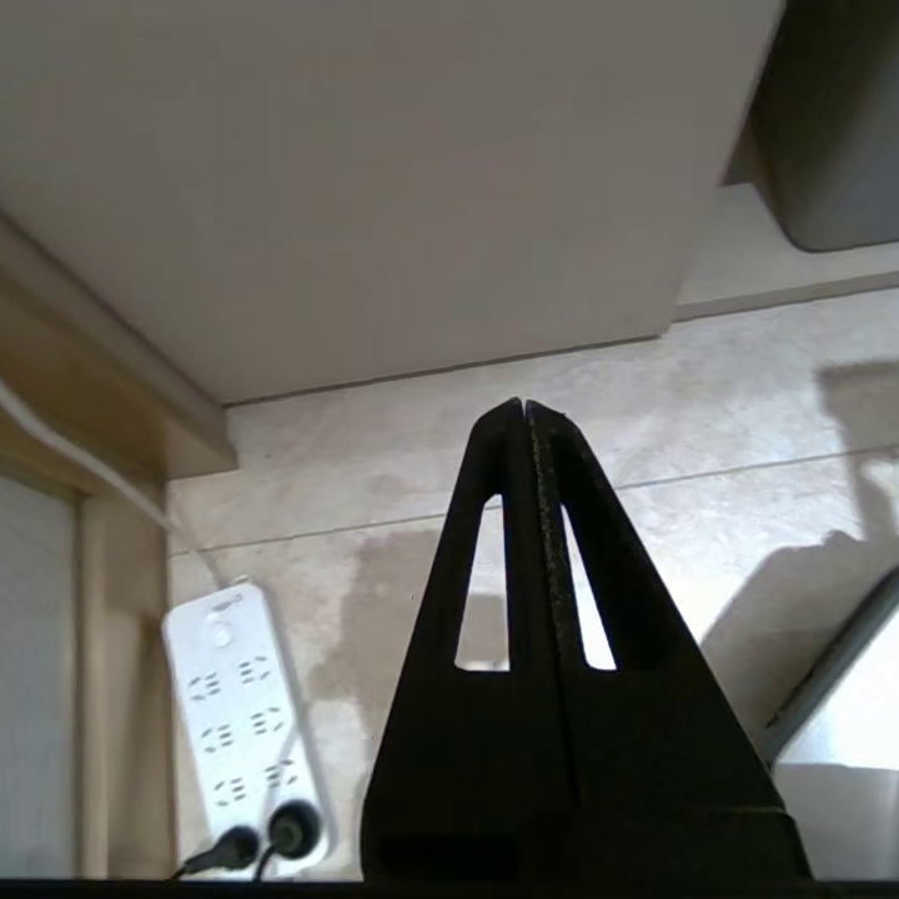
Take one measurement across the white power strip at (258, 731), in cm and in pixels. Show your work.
Actual size ≈ 9.3 cm
Edges: (191, 751), (299, 719)
Size in the image = √((299 − 191)² + (751 − 719)²) = 113 px
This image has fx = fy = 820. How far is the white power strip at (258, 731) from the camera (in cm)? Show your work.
Distance = focal length × actual size / size in the image = 820 × 9.3 / 113 = 67.5 cm
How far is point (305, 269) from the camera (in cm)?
53.5
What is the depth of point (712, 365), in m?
0.732
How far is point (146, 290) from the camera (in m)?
0.529
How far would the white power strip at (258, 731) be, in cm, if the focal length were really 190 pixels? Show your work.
Distance = focal length × actual size / size in the image = 190 × 9.3 / 113 = 15.6 cm
